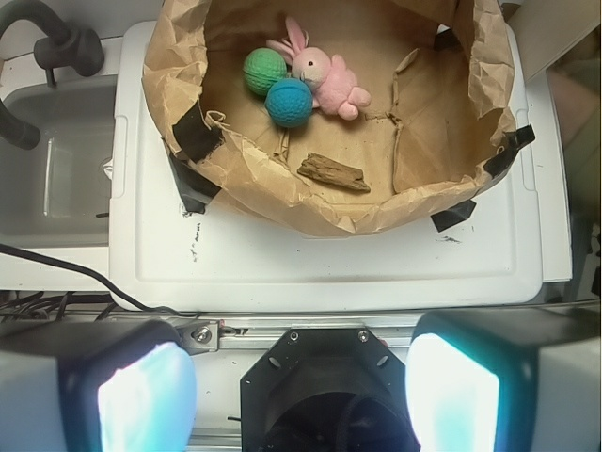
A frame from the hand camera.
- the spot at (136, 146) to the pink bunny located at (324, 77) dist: 188 millimetres
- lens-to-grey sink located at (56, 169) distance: 380 millimetres
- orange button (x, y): not in the image
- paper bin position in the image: (310, 201)
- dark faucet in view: yes
